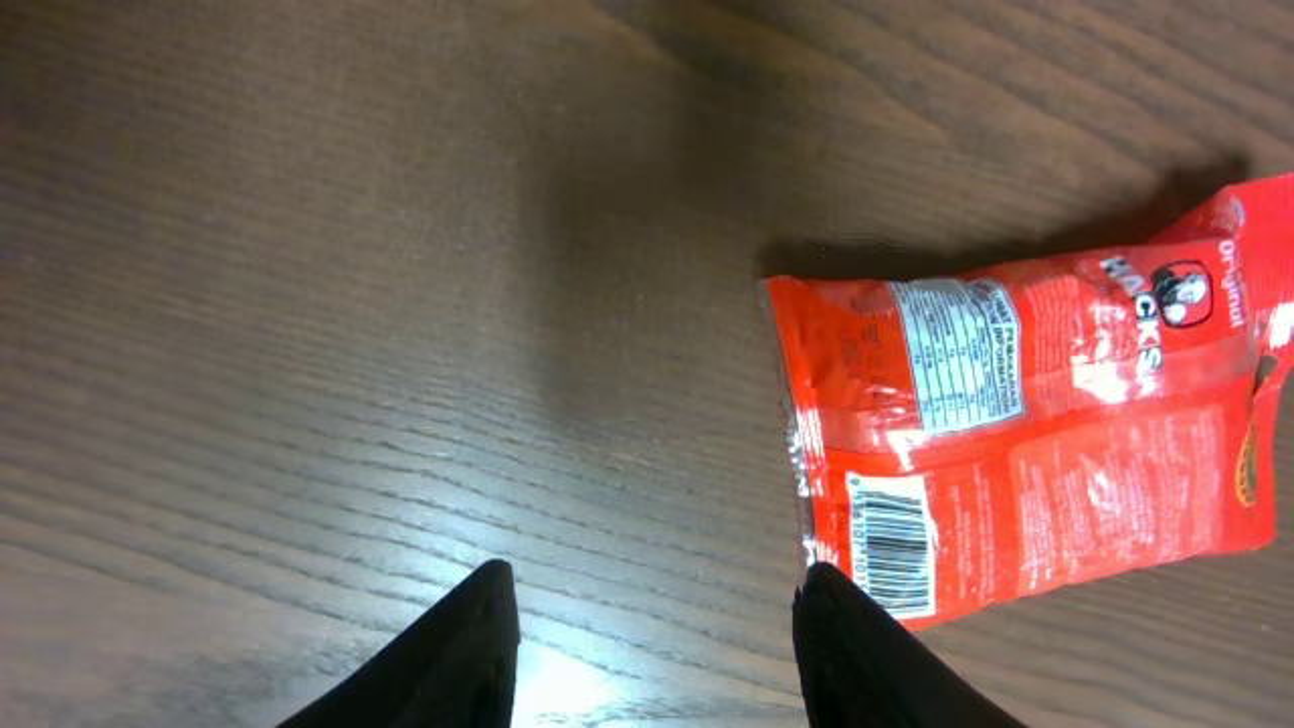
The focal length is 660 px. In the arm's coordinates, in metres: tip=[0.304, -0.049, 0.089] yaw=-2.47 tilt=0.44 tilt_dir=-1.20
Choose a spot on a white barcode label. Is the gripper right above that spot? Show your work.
White barcode label: at (892, 526)
Where the gripper would land: (602, 466)
Error right in the picture ~ 0.076 m
Error up in the picture ~ -0.012 m
Picture right, in the arm's axes = (cos(yaw), sin(yaw)) = (cos(-2.47), sin(-2.47)) = (-0.783, -0.622)
Picture up, in the arm's axes = (-sin(yaw), cos(yaw)) = (0.622, -0.783)
Move = error right * picture right + error up * picture up = 0.076 * (-0.783, -0.622) + (-0.012) * (0.622, -0.783) = (-0.067, -0.038) m
Target = tip + move = (0.304, -0.049) + (-0.067, -0.038) = (0.237, -0.087) m
Length of the move = sqrt((-0.067)**2 + (-0.038)**2) = 0.077 m
Lined up (within 0.02 m)? 0.077 >= 0.02, so no
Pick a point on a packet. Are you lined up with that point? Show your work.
Packet: at (1036, 397)
Where the gripper would land: (602, 466)
Error right in the picture ~ 0.114 m
Error up in the picture ~ 0.023 m
Picture right, in the arm's axes = (cos(yaw), sin(yaw)) = (cos(-2.47), sin(-2.47)) = (-0.783, -0.622)
Picture up, in the arm's axes = (-sin(yaw), cos(yaw)) = (0.622, -0.783)
Move = error right * picture right + error up * picture up = 0.114 * (-0.783, -0.622) + 0.023 * (0.622, -0.783) = (-0.075, -0.089) m
Target = tip + move = (0.304, -0.049) + (-0.075, -0.089) = (0.229, -0.138) m
Length of the move = sqrt((-0.075)**2 + (-0.089)**2) = 0.116 m
Lined up (within 0.02 m)? 0.116 >= 0.02, so no
